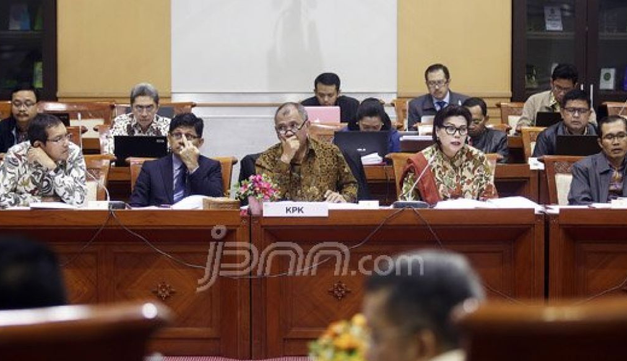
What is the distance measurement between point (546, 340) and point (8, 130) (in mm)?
12937

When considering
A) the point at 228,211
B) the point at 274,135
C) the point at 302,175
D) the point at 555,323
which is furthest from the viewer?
the point at 274,135

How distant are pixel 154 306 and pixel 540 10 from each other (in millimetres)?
17704

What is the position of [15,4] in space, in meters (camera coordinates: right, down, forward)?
(-2.63, -1.55, 20.17)

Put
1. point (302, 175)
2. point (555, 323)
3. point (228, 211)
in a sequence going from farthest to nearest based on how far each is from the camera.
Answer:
point (302, 175), point (228, 211), point (555, 323)

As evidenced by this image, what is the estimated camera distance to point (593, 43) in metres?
20.2

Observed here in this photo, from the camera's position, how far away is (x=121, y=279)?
32.3 feet

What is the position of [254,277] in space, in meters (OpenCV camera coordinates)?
(-0.25, 0.42, 9.82)

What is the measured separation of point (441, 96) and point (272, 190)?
7.62 metres

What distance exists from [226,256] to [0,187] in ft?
5.31

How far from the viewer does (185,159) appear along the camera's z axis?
38.9 ft

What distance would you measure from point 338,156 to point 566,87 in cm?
598

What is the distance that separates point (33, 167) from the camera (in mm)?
11116

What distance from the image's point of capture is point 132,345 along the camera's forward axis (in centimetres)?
266

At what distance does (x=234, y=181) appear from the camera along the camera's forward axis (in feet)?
61.1

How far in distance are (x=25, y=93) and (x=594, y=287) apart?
6574 mm

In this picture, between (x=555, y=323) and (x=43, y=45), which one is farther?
(x=43, y=45)

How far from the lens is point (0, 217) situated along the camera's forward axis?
9.76m

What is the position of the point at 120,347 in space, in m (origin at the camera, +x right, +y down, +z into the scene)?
(-0.22, 0.19, 2.62)

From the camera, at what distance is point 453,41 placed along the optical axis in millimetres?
19946

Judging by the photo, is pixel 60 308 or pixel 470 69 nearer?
pixel 60 308

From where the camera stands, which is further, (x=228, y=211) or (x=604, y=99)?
(x=604, y=99)

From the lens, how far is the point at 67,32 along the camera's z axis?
1996cm
